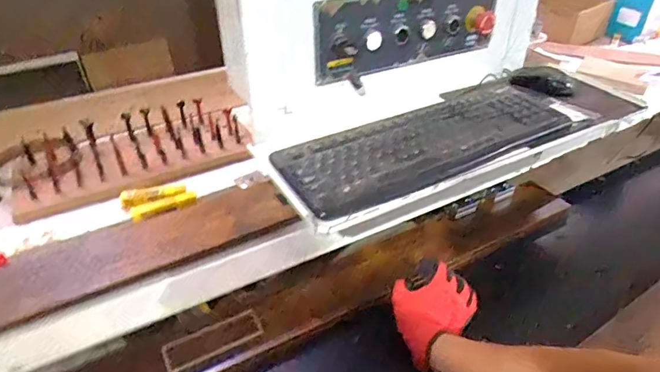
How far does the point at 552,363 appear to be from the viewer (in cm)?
42.0

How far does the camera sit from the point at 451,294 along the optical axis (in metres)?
0.646

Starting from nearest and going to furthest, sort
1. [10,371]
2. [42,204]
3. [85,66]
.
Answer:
[10,371] < [42,204] < [85,66]

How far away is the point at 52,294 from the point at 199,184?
0.837ft

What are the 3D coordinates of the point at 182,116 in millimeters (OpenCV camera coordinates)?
(-283, -133, 898)

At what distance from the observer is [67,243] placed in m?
0.646

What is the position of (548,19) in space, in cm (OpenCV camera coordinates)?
(55.8, -42.4, 116.4)

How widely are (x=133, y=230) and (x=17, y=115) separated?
1.695ft

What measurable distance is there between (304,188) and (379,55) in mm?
306

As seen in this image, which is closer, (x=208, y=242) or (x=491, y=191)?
(x=208, y=242)

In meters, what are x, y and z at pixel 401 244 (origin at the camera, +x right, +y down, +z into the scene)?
(0.117, 0.096, 0.748)

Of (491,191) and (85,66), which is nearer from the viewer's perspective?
(491,191)

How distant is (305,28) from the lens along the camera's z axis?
2.206ft

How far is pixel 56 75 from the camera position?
207.1 centimetres

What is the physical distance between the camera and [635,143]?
4.989 ft

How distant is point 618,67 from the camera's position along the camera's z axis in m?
1.112

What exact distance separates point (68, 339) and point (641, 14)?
5.174 feet

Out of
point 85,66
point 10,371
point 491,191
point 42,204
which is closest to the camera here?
point 10,371

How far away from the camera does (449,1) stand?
29.80 inches

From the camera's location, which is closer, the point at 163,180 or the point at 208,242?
the point at 208,242

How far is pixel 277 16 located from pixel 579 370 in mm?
555

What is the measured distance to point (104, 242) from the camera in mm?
632

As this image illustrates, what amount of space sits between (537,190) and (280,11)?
571mm
